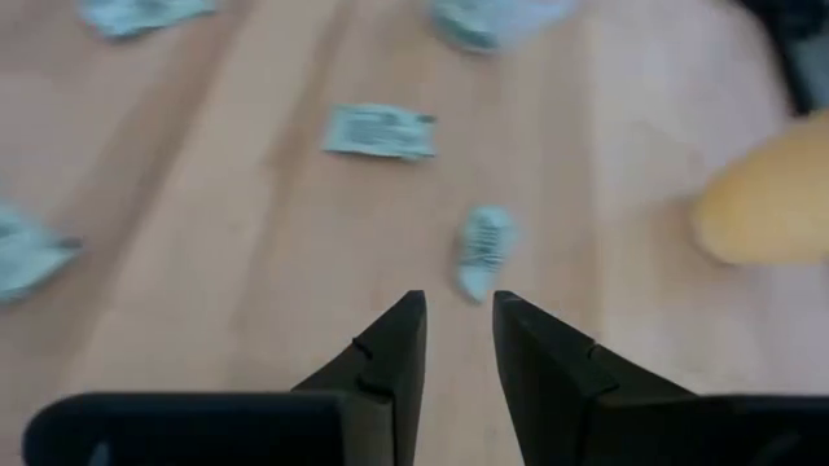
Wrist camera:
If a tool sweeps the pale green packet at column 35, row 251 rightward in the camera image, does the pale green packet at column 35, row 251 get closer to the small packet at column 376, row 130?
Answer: yes
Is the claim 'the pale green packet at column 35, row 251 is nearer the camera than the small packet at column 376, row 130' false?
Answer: no
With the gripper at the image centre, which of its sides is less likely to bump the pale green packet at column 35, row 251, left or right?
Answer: right
